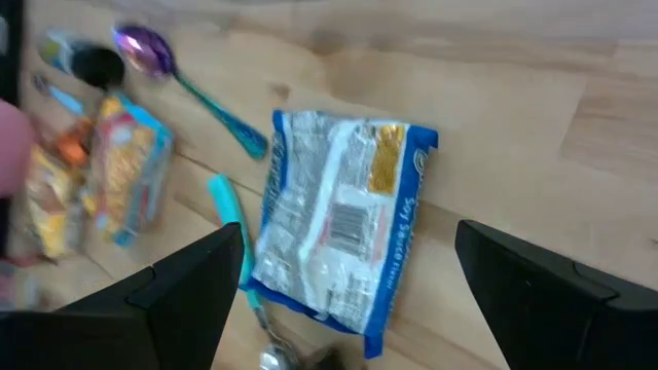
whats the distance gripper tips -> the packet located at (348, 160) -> That's about 86 millimeters.
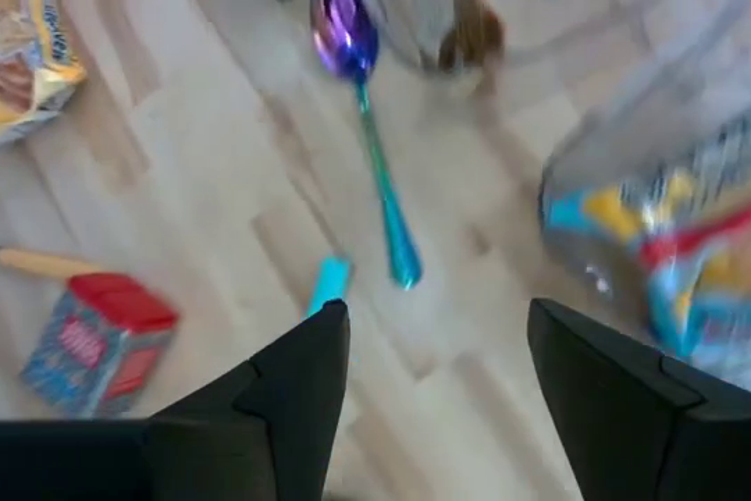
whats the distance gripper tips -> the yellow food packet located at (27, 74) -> That's about 377 millimeters.
